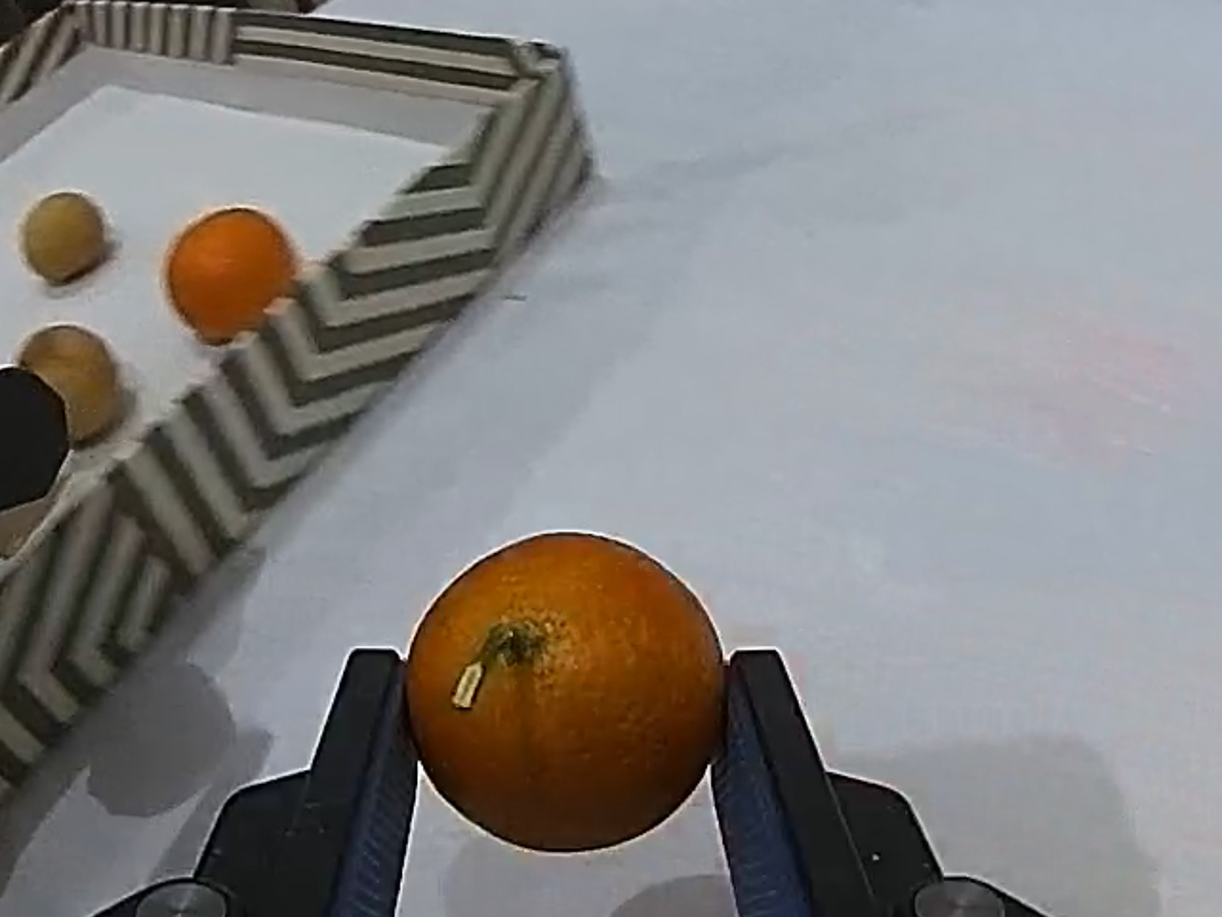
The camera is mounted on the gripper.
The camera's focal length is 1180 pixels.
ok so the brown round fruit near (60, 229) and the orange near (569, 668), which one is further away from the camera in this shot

I'd go with the brown round fruit.

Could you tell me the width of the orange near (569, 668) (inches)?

That'd be about 1.2 inches.

